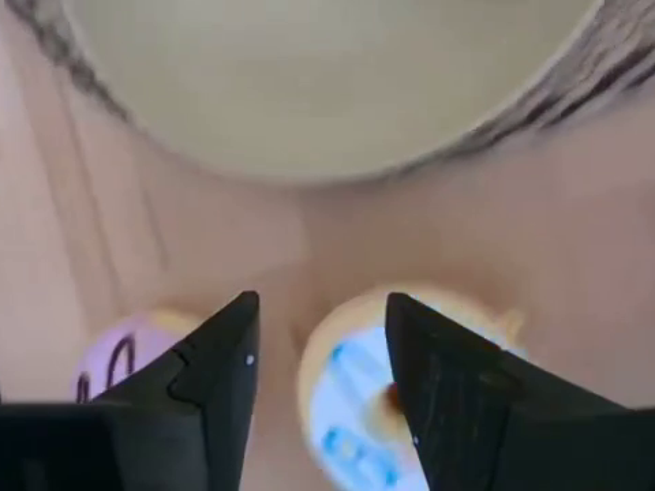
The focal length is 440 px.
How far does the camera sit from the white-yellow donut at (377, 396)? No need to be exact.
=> Its depth is about 17 cm.
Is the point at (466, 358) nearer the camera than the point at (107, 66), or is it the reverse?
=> The point at (466, 358), by the look of it.
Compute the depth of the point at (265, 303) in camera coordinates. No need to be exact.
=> Around 20 cm.
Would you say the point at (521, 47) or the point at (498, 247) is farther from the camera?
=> The point at (498, 247) lies farther out.
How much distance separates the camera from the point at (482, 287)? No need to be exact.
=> I'd estimate 18 cm.
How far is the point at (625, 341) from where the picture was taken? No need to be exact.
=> Its depth is about 18 cm.
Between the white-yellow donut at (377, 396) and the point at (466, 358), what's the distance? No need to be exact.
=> The distance is about 10 cm.
